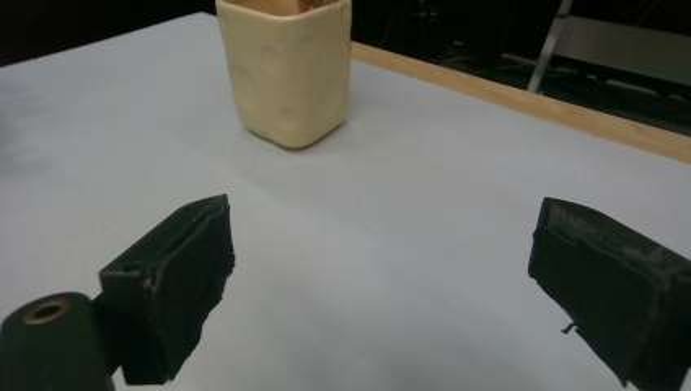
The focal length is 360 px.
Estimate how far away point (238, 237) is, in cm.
23.8
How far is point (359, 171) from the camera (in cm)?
28.8
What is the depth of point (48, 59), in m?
0.447
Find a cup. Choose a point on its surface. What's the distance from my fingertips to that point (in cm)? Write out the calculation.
Where the fingertips would meet: pixel (372, 215), depth ~ 11.2 cm
Cup: pixel (287, 69), depth ~ 25.1 cm
Forward = object depth - fingertip depth = 25.1 - 11.2 = 13.9 cm
Right of the fingertips ~ -4.9 cm
Down from the fingertips ~ -9.6 cm
Total distance = sqrt(forward**2 + right**2 + down**2) = sqrt(13.9**2 + (-4.9)**2 + (-9.6)**2) = 17.6 cm
